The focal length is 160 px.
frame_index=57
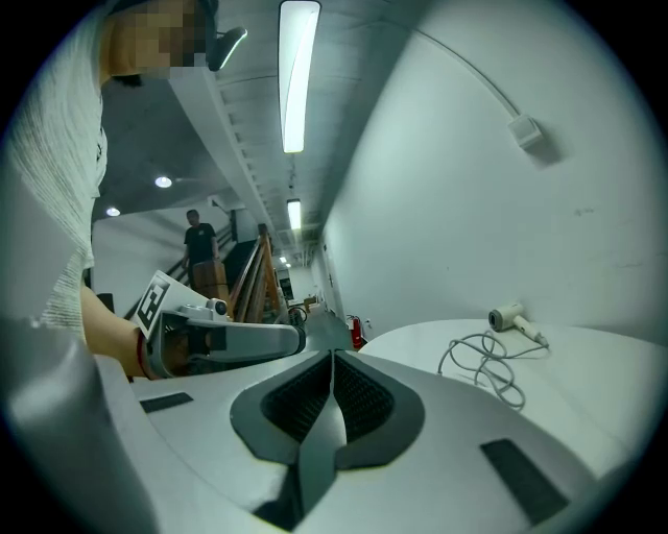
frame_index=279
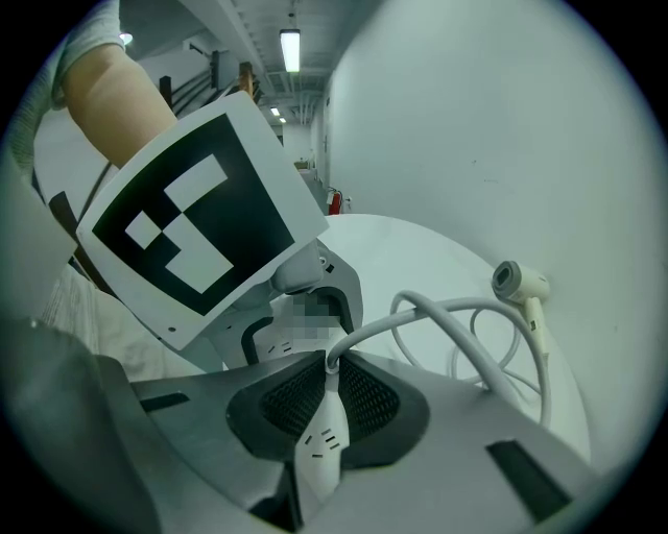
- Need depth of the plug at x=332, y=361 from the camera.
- 0.3 feet.
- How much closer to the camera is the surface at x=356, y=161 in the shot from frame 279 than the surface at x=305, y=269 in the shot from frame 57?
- 10.6 feet.
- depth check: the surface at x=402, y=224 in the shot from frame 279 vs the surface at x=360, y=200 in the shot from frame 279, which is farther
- The surface at x=360, y=200 in the shot from frame 279.
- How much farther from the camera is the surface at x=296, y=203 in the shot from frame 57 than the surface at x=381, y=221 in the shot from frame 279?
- 6.1 feet.
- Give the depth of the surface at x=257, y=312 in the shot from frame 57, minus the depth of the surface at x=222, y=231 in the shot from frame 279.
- 5.7 feet.
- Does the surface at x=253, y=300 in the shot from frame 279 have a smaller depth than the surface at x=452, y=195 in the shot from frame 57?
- Yes.
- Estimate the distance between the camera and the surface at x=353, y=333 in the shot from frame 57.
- 6.7 feet.
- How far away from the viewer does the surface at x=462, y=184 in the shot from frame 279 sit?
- 1.2 feet.
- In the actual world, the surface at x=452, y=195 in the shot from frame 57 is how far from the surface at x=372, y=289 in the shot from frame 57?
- 3.9 feet.
